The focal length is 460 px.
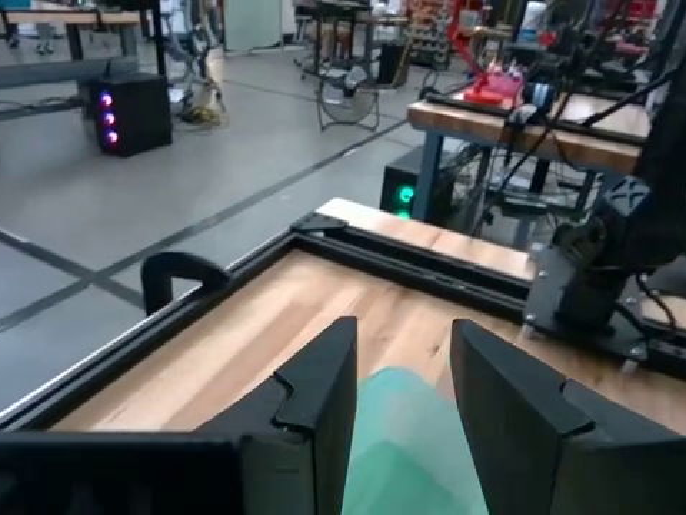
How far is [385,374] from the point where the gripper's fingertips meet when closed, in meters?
0.256

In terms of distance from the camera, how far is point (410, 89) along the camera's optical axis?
587.5cm

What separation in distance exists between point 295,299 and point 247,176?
111.37 inches

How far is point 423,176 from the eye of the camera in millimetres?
1684

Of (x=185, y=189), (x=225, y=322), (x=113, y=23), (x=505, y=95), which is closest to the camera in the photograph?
(x=225, y=322)

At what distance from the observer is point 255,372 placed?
0.433 metres

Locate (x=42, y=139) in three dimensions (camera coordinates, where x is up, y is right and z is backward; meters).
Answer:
(0.861, -2.191, -3.494)

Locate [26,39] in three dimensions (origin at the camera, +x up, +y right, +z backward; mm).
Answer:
(1757, -2545, -3869)

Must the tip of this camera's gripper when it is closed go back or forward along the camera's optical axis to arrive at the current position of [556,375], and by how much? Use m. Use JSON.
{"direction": "back", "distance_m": 0.033}

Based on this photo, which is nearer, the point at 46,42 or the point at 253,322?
the point at 253,322

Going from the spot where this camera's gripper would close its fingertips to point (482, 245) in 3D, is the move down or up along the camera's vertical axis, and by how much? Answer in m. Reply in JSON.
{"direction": "up", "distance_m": 0.038}

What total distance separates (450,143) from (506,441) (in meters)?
2.011

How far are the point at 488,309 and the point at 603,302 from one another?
12.6cm

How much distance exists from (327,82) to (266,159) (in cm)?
198.1

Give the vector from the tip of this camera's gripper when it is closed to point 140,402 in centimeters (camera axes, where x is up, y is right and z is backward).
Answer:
(-10.1, -18.4, -28.4)

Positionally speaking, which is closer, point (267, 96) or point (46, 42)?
point (46, 42)

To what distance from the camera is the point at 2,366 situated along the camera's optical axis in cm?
156.4

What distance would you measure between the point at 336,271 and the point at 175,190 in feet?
8.474

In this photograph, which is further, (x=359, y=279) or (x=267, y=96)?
(x=267, y=96)

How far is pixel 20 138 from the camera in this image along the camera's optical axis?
348.1cm

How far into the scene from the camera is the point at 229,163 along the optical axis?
134.92 inches

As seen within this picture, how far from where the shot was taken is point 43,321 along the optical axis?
1.786 metres

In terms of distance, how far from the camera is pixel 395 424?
14.74 inches

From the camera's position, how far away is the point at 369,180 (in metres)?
3.340

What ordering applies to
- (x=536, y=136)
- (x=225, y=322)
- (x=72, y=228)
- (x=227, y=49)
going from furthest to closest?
(x=227, y=49)
(x=72, y=228)
(x=536, y=136)
(x=225, y=322)

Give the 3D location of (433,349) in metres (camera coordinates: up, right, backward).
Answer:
(-0.097, 0.096, -0.480)

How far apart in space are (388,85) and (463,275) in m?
5.491
